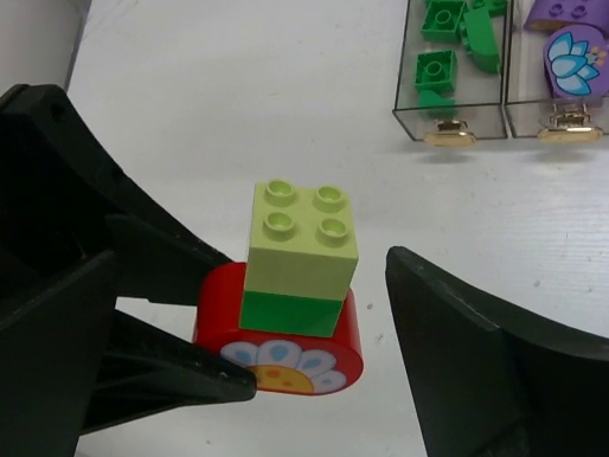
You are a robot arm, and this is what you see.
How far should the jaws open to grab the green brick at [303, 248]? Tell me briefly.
Around 3.1 centimeters across.
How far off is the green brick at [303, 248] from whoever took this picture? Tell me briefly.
Roughly 13.4 centimeters.
